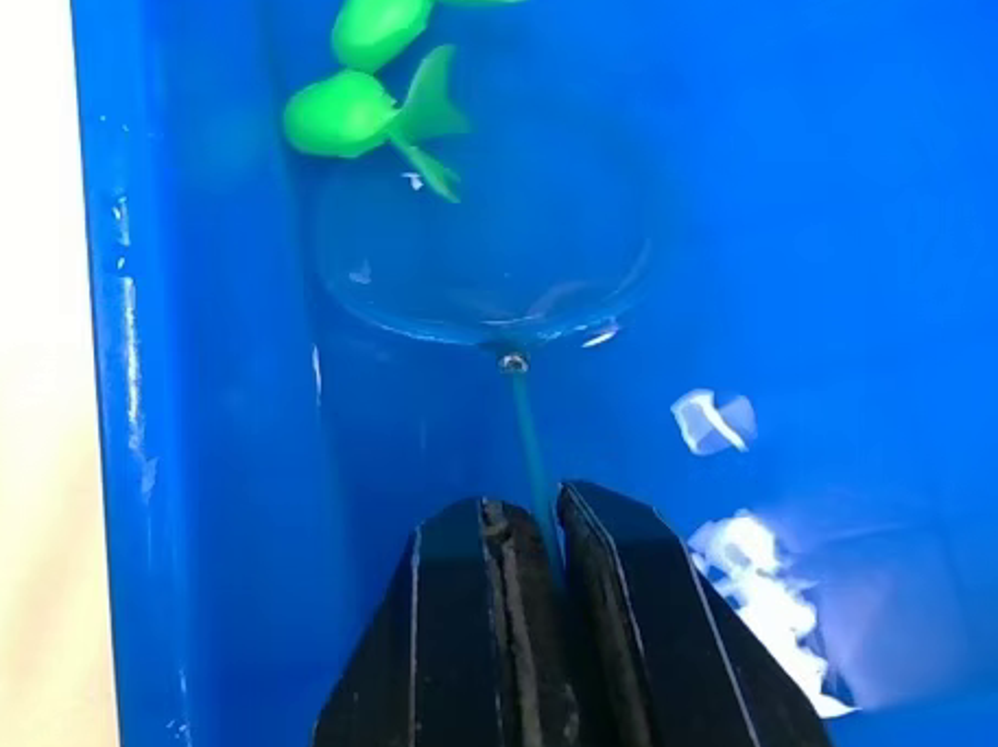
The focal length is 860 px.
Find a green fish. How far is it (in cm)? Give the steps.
Pixel: (343, 114)
Edges: (297, 150), (465, 120)
Apparent size = sqrt((465 - 297)^2 + (150 - 120)^2) = 171 px
True size: about 3.1 cm
Depth = focal length * true size / apparent size = 860 * 3.1 / 171 = 15.6 cm
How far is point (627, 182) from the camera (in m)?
0.160
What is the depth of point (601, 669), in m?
0.068
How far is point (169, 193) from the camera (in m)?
0.149
